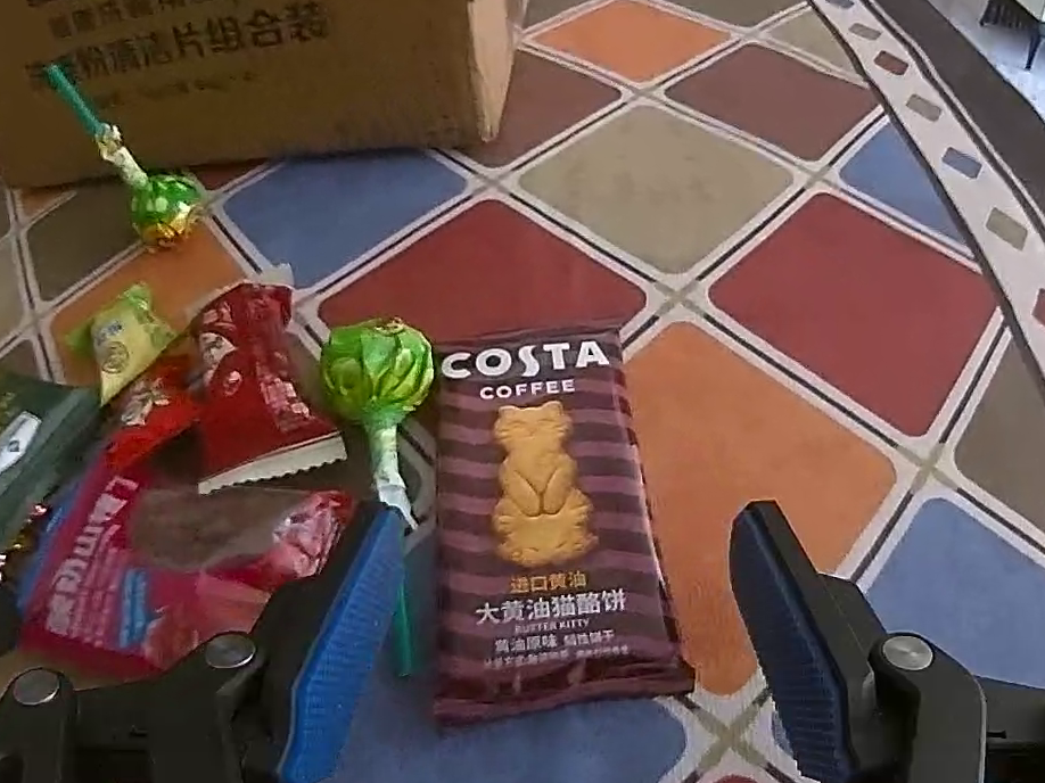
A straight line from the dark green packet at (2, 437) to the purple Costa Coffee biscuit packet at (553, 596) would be 5.6 inches long.
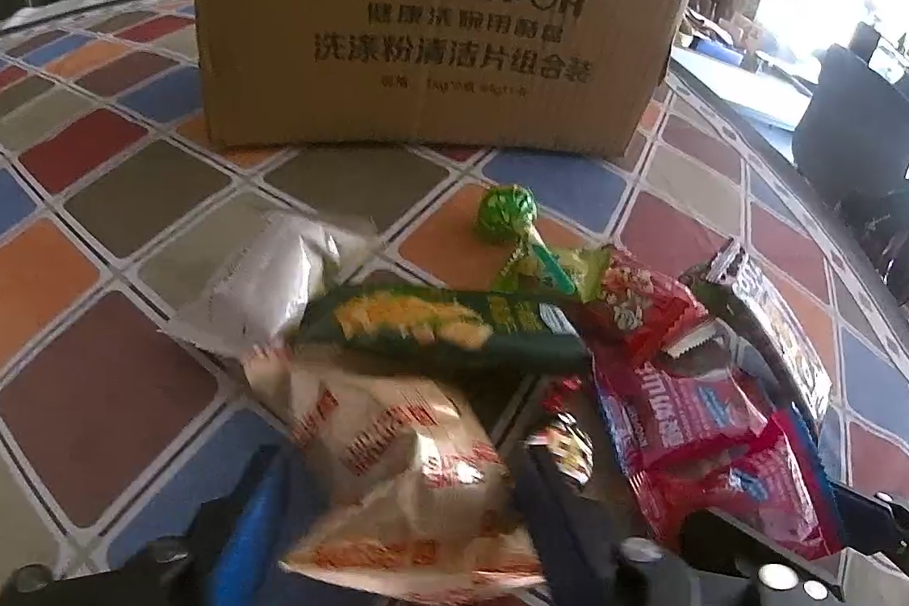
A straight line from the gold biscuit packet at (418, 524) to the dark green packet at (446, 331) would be 2.2 inches long.
